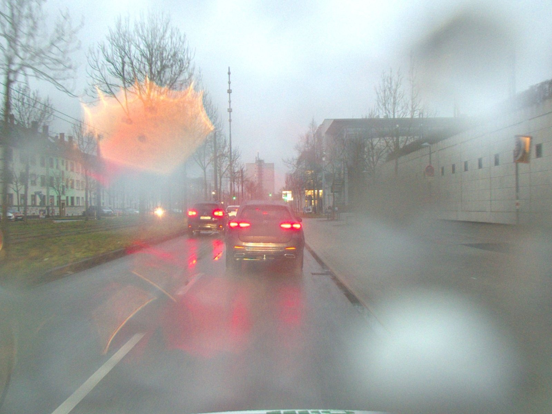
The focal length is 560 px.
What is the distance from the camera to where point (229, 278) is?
12.3 metres

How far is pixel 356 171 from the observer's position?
38.3m

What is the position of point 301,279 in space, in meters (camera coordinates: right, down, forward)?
(0.56, 1.52, 12.28)

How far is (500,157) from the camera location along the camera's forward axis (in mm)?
29921

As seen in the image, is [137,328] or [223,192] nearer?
[137,328]

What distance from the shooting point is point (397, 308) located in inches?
315

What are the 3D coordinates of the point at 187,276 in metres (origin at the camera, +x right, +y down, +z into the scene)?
(-1.95, 1.45, 12.29)

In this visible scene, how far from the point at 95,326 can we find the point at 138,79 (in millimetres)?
17525

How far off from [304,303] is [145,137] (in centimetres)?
1547

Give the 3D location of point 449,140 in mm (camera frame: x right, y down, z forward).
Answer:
(11956, -4381, 38210)

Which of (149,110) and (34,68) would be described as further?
(149,110)

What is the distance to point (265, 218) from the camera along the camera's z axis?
12.4m

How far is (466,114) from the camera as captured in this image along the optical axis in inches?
1202

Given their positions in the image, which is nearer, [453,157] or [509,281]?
[509,281]

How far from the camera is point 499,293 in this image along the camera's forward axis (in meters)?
8.92

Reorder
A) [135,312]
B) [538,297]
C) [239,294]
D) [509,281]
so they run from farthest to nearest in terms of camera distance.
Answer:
[239,294], [509,281], [538,297], [135,312]

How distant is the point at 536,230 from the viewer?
2305 cm

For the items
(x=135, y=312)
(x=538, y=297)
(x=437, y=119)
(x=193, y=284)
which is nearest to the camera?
(x=135, y=312)

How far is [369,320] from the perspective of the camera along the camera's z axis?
24.0 ft

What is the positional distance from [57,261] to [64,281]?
7.08 ft

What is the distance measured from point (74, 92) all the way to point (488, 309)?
10836 mm

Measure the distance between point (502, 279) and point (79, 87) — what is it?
34.4 feet

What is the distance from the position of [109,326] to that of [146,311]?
3.24 feet
